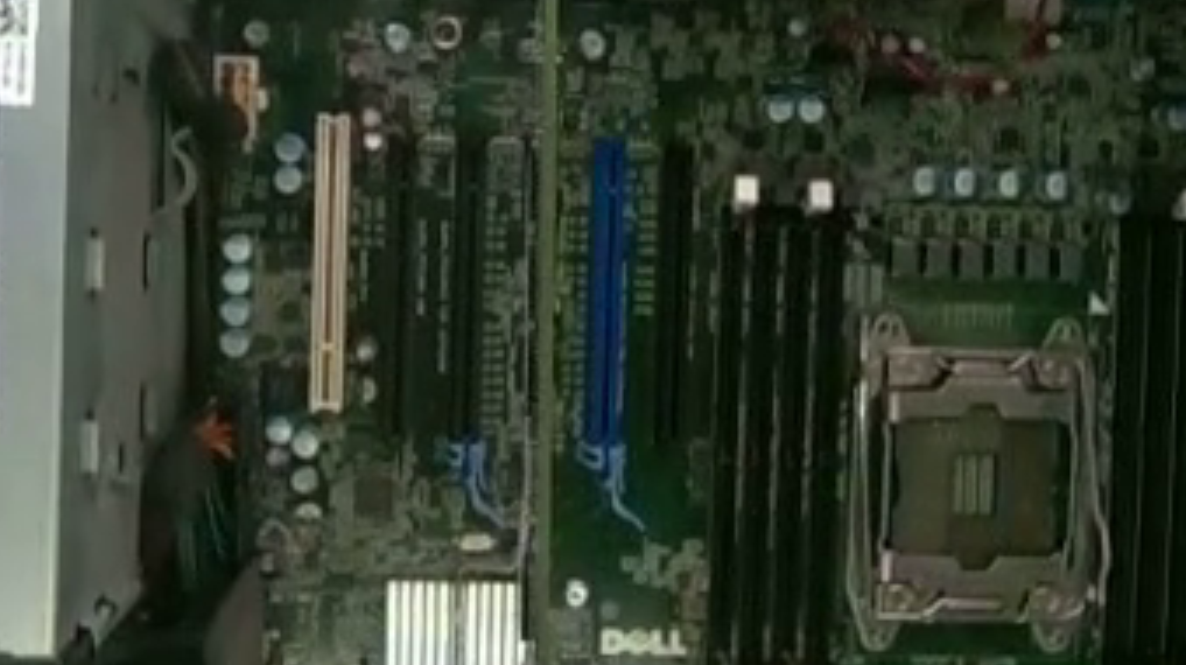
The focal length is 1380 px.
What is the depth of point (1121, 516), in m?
0.425
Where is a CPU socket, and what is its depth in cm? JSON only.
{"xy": [977, 435], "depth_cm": 42.1}
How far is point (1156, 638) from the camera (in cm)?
42.6
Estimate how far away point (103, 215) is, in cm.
30.1
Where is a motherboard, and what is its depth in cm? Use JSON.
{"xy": [743, 348], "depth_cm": 41.9}
